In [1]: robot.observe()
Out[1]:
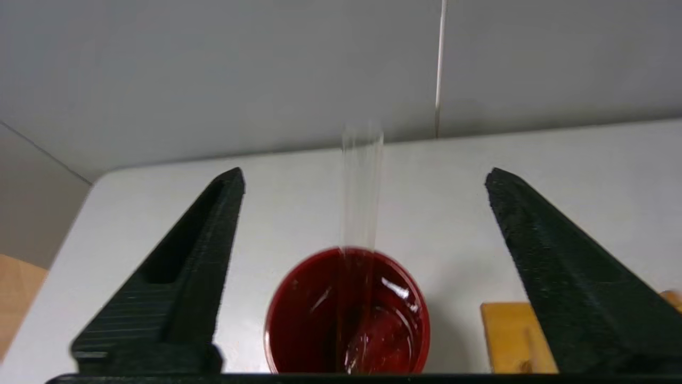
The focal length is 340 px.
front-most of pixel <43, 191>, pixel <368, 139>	pixel <368, 139>
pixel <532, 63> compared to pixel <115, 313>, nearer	pixel <115, 313>
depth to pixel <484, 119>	320 millimeters
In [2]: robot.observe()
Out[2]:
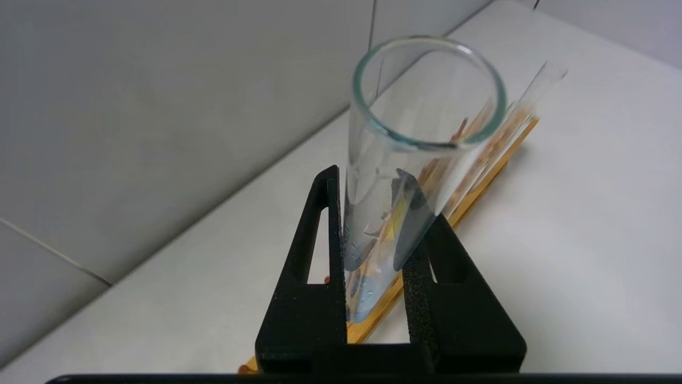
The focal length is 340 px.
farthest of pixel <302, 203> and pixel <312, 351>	pixel <302, 203>
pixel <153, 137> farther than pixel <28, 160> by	61 millimeters
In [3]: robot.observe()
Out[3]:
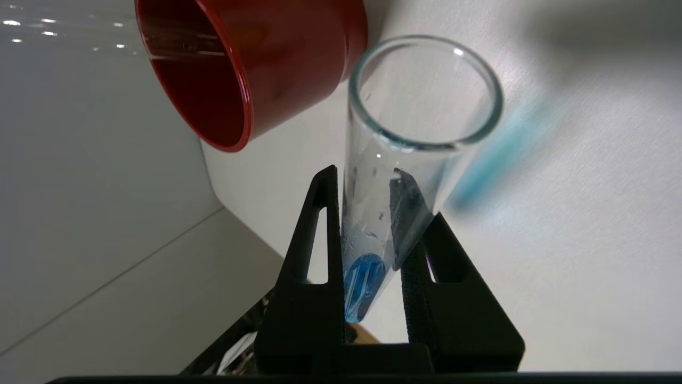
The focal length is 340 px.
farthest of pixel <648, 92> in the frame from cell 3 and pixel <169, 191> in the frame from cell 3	pixel <169, 191> in the frame from cell 3
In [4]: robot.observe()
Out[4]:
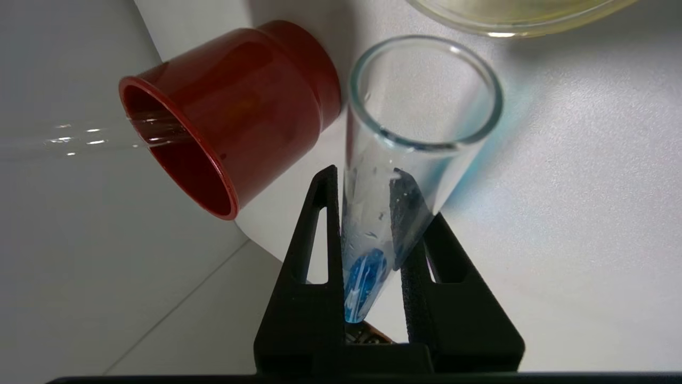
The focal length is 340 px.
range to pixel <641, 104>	114 millimeters
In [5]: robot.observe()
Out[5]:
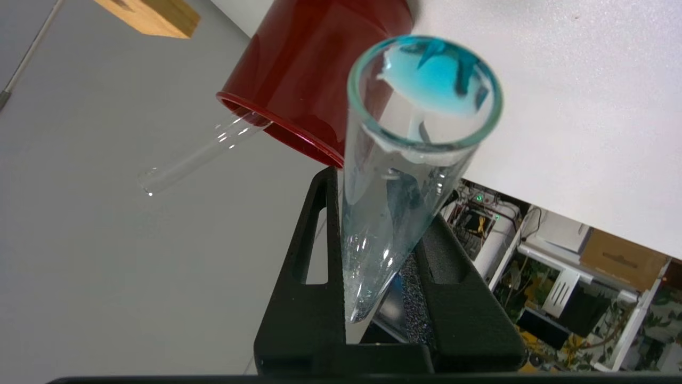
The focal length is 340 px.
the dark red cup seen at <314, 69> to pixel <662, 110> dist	162 millimeters
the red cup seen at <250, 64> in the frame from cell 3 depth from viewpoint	133 millimeters
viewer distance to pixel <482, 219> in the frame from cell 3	204 millimeters
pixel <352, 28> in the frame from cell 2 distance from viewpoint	388 millimeters
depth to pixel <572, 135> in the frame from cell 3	148 millimeters
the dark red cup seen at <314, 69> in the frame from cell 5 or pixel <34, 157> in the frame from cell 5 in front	the dark red cup seen at <314, 69> in the frame from cell 5
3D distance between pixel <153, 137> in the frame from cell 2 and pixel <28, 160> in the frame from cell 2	82 millimeters
